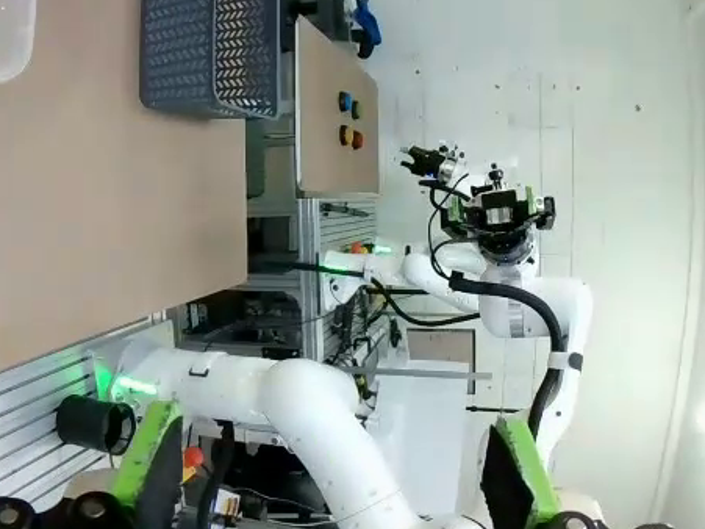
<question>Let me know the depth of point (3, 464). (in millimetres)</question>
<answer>655 millimetres</answer>
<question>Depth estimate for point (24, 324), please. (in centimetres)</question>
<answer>55.2 centimetres</answer>
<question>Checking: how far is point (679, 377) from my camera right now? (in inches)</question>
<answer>154.7 inches</answer>
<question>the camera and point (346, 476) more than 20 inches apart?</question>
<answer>Yep</answer>
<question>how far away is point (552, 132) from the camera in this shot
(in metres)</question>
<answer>3.938 metres</answer>
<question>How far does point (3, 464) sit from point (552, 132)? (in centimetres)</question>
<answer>402.7 centimetres</answer>
